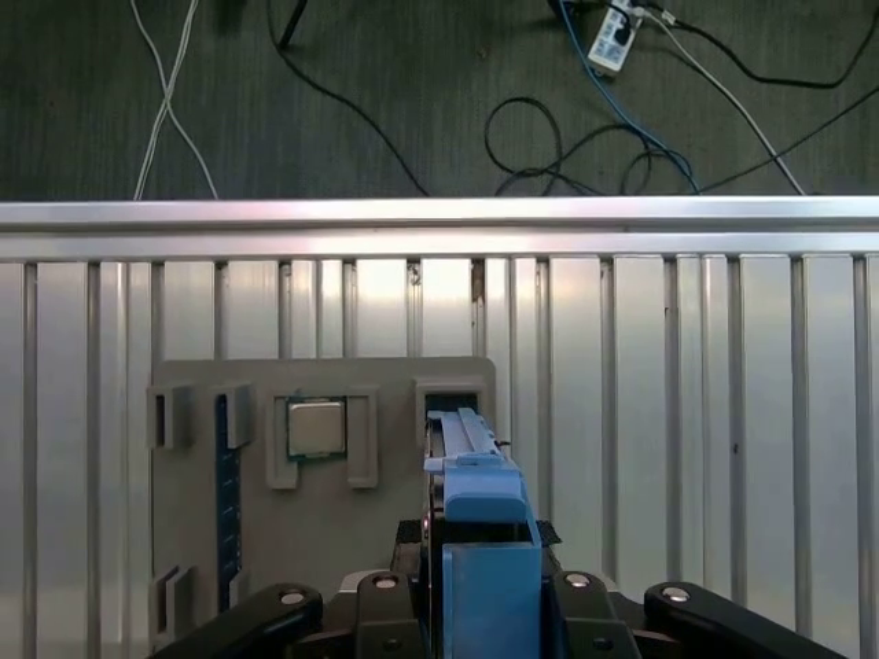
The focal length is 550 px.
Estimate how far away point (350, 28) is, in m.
1.188
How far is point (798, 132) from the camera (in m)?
1.197
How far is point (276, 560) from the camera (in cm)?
32.5
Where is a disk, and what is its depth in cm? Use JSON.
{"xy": [477, 496], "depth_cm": 12.7}
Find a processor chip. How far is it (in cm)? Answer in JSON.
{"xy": [317, 430], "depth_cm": 31.9}
